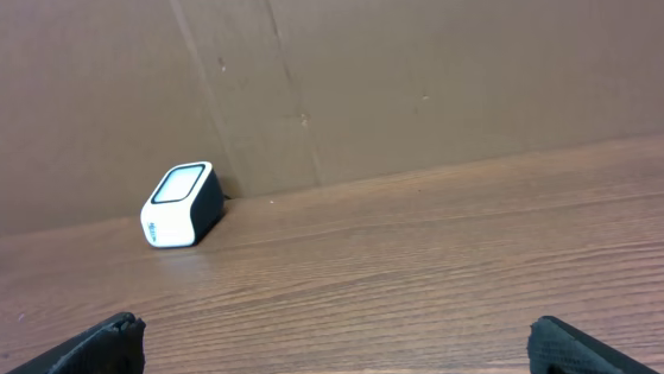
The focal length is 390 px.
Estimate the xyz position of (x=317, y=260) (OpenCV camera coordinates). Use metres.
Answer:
(-0.017, 0.088, 0.460)

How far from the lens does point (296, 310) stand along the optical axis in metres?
0.389

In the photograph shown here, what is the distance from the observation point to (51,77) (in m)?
0.672

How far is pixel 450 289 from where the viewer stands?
1.189 feet

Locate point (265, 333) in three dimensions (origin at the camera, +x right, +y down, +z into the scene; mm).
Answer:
(-64, 141, 371)

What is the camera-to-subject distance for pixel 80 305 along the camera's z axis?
0.502 m

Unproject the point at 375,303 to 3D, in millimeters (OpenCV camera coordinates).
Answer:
(43, 113, 369)

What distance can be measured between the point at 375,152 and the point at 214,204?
272 millimetres

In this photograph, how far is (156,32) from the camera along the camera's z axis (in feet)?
1.970

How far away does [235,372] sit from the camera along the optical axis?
0.336 m

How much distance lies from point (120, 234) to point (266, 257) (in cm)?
34.5

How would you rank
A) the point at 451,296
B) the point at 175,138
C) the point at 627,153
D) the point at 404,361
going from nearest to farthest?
the point at 404,361 → the point at 451,296 → the point at 627,153 → the point at 175,138

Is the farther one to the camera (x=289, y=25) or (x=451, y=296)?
(x=289, y=25)

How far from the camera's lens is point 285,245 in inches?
20.24

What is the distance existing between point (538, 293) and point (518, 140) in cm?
31.7

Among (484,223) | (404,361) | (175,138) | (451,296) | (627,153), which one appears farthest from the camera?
(175,138)

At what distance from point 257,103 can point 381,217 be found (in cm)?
27.8

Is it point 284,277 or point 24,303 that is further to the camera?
point 24,303

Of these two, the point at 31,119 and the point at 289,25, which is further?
the point at 31,119

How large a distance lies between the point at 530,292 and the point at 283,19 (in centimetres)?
47.4

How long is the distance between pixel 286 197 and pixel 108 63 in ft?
1.189

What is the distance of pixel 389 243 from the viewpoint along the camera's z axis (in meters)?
0.457

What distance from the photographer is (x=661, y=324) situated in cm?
27.2
